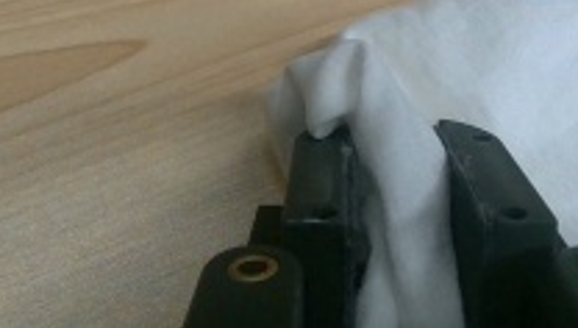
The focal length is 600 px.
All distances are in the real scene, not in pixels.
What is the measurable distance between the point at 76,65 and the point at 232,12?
0.03 meters

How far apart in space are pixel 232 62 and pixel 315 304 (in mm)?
59

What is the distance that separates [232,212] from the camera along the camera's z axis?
11.1 centimetres

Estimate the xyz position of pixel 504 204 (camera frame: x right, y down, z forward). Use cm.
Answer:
(2.9, 0.5, 7.9)

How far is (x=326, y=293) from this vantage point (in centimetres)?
8.1

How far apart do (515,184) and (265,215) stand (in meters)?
0.04

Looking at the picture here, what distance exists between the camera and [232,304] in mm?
69

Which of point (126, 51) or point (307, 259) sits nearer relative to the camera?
point (307, 259)

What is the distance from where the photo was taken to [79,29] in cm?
12.1

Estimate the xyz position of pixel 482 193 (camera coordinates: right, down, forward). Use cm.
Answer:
(2.7, 0.4, 8.2)

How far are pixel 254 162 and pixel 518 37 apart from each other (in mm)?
71

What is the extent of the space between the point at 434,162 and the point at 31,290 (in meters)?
0.07

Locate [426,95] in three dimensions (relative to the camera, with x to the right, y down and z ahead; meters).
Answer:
(0.029, -0.014, 0.122)

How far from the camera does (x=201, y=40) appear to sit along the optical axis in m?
0.12

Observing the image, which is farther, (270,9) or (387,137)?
(270,9)

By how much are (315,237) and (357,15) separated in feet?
0.20

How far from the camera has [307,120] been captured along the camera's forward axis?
101mm

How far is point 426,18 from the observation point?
0.13 metres

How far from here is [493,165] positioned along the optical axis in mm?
88

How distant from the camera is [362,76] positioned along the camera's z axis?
10.0cm

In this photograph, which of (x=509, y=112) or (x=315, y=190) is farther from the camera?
(x=509, y=112)
